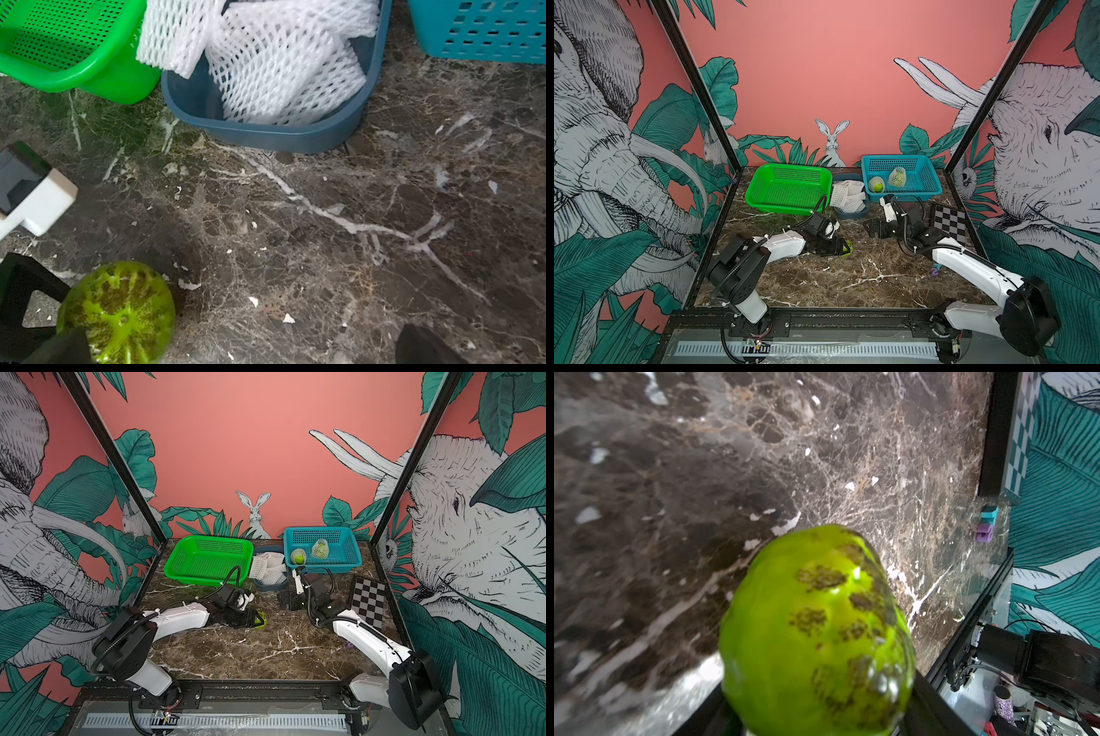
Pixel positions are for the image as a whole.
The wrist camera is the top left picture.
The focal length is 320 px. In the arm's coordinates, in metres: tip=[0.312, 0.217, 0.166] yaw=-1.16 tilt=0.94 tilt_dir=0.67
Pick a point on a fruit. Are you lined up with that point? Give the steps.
Fruit: at (125, 317)
Spot straight below the gripper: (309, 334)
Offset right in the picture ≈ -0.106 m
Offset up in the picture ≈ 0.009 m
Picture right, in the arm's axes = (cos(yaw), sin(yaw)) = (cos(-1.16), sin(-1.16)) = (0.399, -0.917)
Picture up, in the arm's axes = (-sin(yaw), cos(yaw)) = (0.917, 0.399)
Move = offset right · picture right + offset up · picture up = -0.106 · (0.399, -0.917) + 0.009 · (0.917, 0.399) = (-0.034, 0.101) m
Target = tip + move = (0.312, 0.217) + (-0.034, 0.101) = (0.278, 0.318) m
Length of the move = √((-0.034)² + 0.101²) = 0.107 m
Lined up (within 0.02 m)? 0.107 ≥ 0.02, so no
